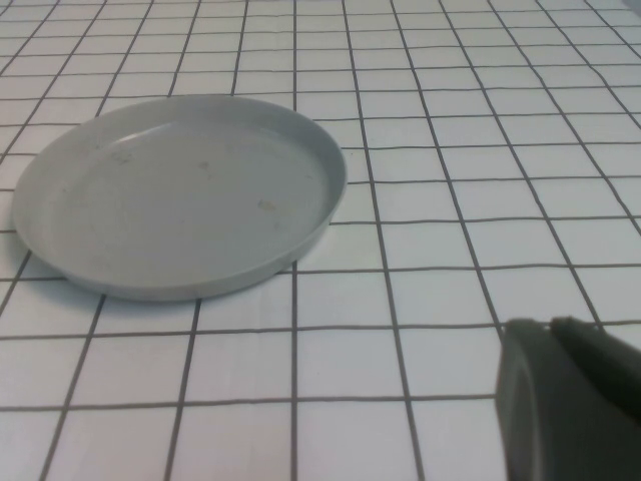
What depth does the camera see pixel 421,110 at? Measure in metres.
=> 0.464 metres
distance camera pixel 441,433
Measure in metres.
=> 0.256 metres
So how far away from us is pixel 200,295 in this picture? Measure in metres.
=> 0.307 metres
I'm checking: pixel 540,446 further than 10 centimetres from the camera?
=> nope
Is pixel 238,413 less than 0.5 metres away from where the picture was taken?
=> yep
